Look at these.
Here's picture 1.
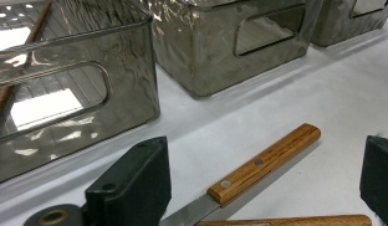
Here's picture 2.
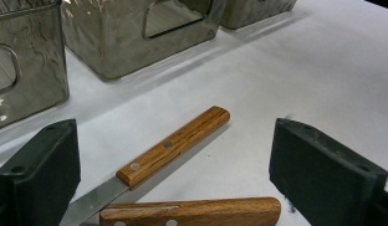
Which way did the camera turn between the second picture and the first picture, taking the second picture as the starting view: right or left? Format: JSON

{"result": "left"}

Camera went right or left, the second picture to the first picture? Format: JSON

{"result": "left"}

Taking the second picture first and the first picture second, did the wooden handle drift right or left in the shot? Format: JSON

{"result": "right"}

